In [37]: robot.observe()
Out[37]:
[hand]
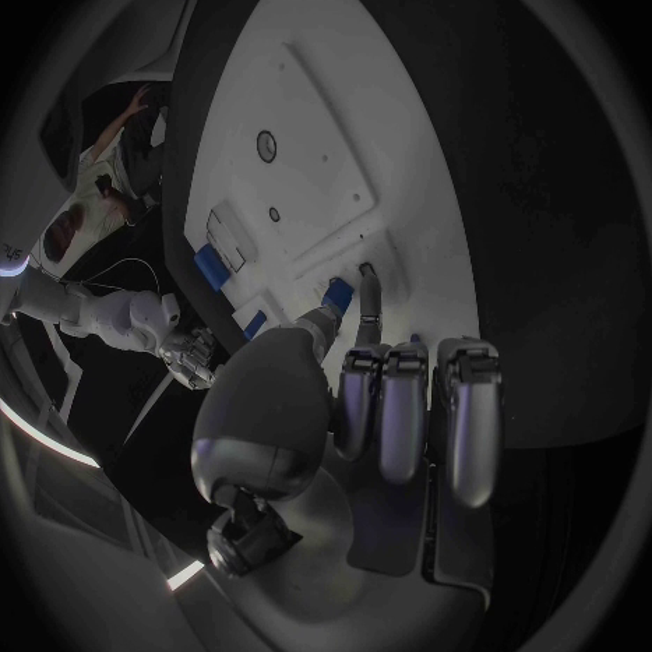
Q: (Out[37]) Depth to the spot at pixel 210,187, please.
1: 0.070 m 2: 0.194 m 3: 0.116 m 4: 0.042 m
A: 2
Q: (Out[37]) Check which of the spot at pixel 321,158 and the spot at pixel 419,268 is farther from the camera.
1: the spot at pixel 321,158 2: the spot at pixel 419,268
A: 2
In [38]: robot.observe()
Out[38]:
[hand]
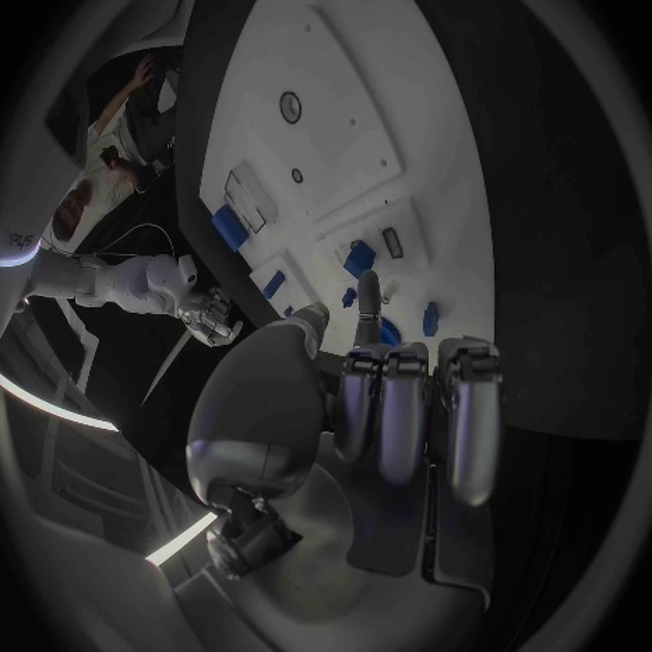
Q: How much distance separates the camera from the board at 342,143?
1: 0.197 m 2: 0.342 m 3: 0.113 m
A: 3
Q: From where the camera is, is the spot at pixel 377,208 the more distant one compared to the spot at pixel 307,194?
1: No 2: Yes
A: 1
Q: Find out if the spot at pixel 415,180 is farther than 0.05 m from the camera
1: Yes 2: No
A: 1
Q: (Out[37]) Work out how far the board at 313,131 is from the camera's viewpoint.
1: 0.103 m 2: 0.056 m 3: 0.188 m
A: 1
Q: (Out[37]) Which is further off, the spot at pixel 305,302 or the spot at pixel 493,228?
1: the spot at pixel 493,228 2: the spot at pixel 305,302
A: 2
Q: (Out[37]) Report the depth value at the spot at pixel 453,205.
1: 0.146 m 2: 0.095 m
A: 2
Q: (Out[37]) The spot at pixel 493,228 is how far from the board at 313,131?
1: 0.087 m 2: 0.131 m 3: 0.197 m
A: 2
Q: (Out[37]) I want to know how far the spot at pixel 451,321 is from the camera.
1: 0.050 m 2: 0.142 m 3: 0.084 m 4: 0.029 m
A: 2
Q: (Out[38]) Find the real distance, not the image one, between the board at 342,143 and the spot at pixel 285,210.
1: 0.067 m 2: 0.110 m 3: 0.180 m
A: 2
